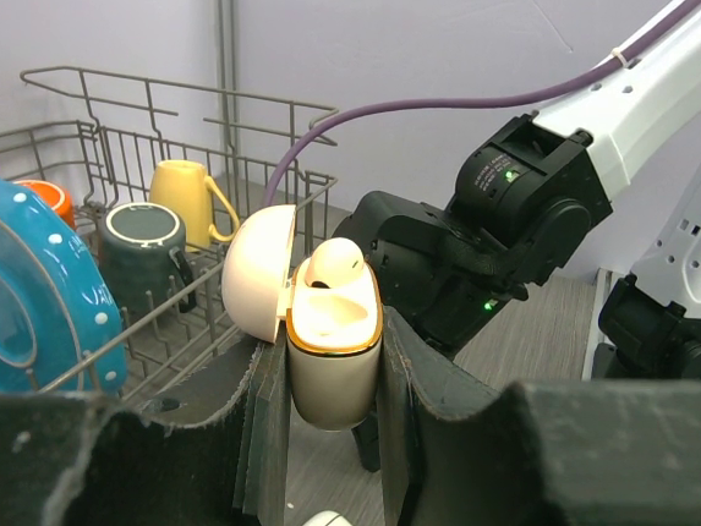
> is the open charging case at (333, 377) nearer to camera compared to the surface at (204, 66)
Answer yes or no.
yes
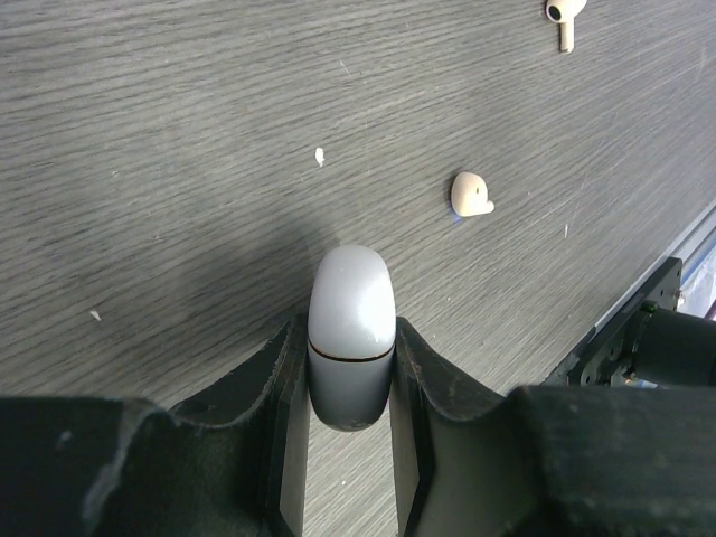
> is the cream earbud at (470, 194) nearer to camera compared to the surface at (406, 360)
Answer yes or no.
no
